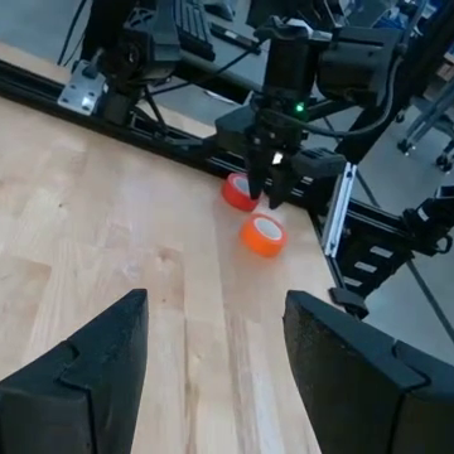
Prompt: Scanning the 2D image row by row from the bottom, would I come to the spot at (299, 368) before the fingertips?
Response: yes

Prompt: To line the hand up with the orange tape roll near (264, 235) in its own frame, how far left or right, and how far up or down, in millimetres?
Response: 105mm right and 135mm down

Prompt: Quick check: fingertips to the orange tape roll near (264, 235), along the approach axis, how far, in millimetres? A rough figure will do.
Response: 413mm

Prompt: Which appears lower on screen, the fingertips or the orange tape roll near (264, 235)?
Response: the fingertips

